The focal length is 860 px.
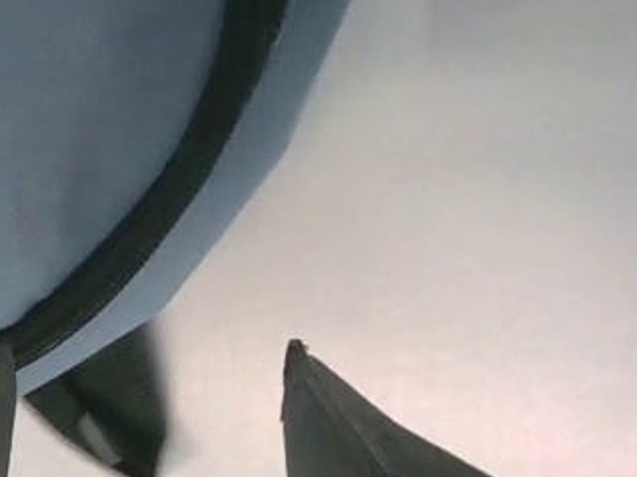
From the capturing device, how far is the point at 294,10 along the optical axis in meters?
0.180

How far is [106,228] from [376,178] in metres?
0.062

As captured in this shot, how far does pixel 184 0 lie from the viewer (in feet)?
0.577

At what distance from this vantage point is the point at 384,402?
211 mm

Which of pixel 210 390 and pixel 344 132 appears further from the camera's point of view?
pixel 210 390

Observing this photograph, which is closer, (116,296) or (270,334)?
(116,296)

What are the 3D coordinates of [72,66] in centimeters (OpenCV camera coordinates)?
(-5.2, -3.7, 17.9)

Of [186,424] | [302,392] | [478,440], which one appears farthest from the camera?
[186,424]

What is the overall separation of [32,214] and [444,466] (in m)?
0.125

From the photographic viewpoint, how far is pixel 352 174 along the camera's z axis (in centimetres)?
19.9

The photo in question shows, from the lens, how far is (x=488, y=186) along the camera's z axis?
0.619ft

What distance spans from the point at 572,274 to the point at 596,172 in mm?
21

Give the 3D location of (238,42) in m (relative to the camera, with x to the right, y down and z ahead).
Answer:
(-0.017, -0.040, 0.178)

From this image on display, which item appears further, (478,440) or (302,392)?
(478,440)

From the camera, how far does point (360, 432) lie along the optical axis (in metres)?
0.106

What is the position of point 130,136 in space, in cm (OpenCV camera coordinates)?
(-4.1, -2.2, 18.5)

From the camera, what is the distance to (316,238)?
207 millimetres

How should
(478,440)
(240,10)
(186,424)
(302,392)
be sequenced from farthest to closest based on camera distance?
(186,424), (478,440), (240,10), (302,392)

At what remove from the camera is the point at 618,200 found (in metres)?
0.180

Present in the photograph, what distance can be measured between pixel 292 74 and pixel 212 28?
0.82 inches

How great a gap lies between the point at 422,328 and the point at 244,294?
4.5cm

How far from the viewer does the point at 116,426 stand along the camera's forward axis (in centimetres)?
24.6

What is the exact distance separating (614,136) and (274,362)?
94mm
